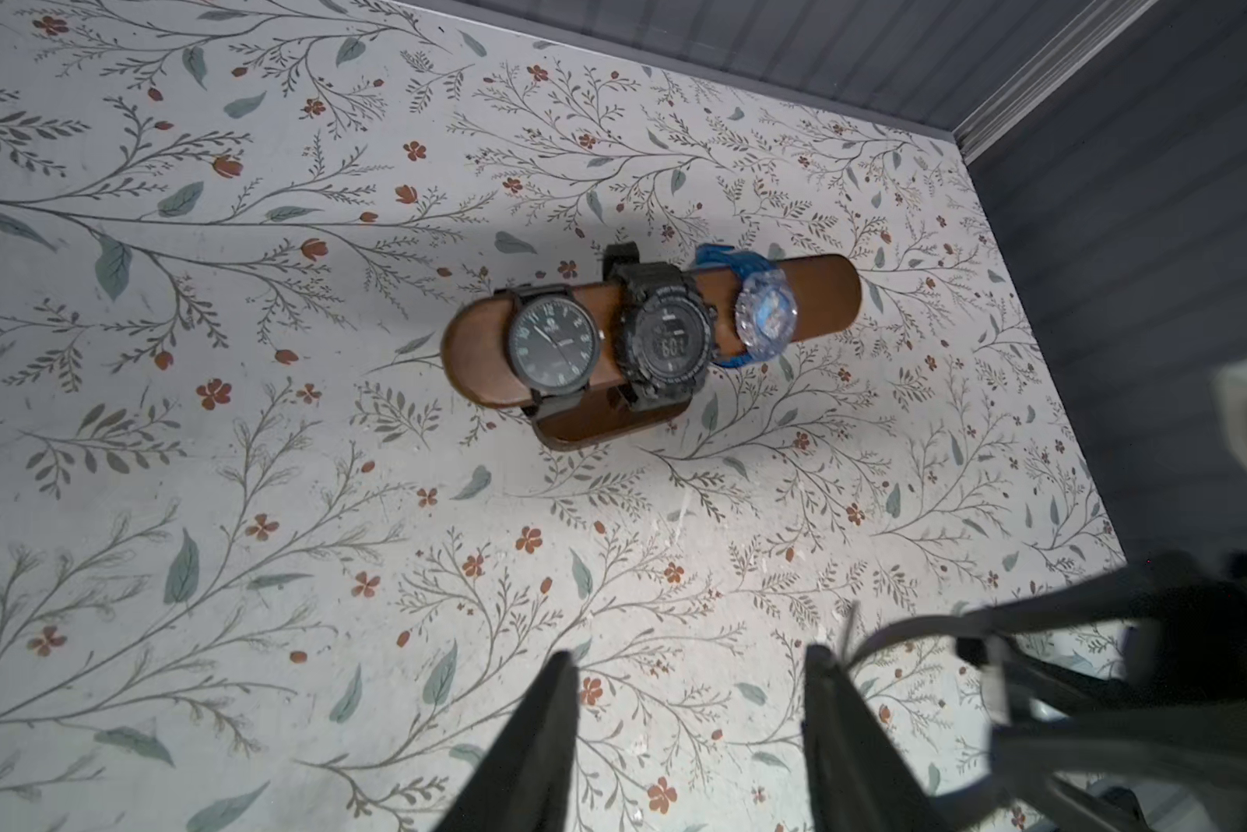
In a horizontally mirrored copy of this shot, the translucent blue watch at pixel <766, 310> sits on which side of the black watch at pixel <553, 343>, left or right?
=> Left.
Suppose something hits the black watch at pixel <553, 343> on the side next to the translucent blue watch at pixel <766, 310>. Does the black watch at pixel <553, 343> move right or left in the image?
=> Left.
